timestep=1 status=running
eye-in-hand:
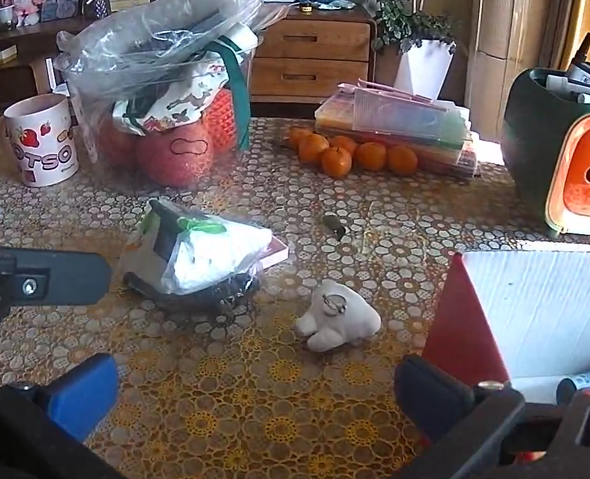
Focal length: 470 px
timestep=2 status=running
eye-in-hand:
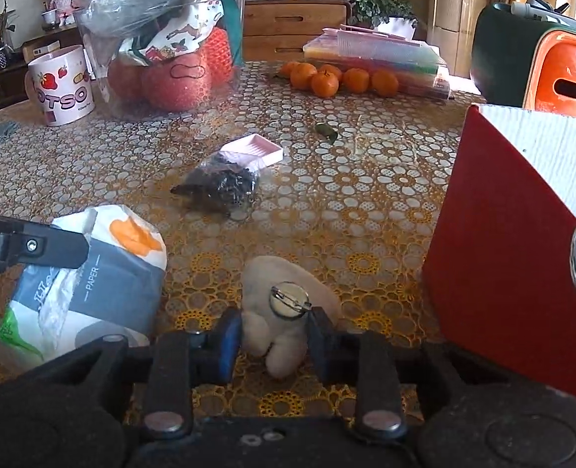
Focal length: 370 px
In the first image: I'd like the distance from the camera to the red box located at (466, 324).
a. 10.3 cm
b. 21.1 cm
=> b. 21.1 cm
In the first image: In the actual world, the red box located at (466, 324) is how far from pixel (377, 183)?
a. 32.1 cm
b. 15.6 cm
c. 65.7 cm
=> a. 32.1 cm
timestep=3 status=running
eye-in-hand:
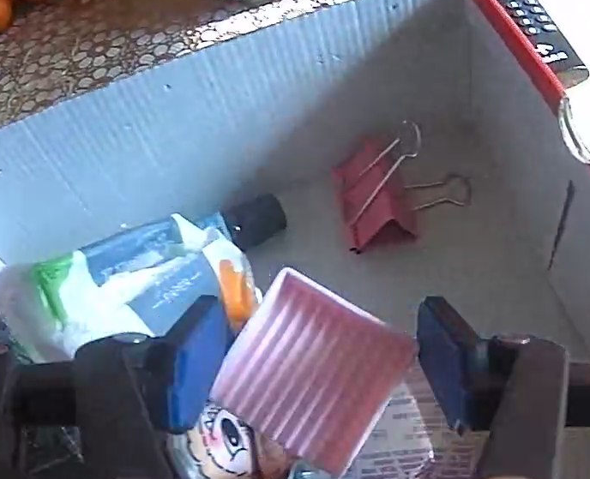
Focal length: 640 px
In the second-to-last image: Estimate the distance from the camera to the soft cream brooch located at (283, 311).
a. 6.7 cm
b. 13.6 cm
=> b. 13.6 cm
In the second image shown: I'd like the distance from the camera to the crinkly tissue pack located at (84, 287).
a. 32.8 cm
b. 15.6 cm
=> b. 15.6 cm
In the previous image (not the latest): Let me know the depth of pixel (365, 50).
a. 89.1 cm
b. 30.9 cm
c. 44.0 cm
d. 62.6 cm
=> c. 44.0 cm
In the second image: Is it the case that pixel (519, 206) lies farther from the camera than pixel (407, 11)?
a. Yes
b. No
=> b. No
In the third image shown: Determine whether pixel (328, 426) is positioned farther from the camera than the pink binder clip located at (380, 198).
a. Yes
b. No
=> b. No
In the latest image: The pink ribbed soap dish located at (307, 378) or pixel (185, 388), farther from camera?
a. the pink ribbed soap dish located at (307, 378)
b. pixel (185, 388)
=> a. the pink ribbed soap dish located at (307, 378)
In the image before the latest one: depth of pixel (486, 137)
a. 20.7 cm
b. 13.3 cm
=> b. 13.3 cm
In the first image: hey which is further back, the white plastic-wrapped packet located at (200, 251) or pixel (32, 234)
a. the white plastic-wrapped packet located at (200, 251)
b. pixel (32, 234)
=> b. pixel (32, 234)
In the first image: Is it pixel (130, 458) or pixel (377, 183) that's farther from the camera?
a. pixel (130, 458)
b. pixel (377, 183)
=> b. pixel (377, 183)
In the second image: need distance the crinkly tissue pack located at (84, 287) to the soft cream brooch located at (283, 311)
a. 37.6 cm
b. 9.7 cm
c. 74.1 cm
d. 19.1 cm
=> b. 9.7 cm
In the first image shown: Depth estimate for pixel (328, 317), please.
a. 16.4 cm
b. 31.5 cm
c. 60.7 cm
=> b. 31.5 cm
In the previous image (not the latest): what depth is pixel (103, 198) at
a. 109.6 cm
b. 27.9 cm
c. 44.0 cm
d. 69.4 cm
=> b. 27.9 cm
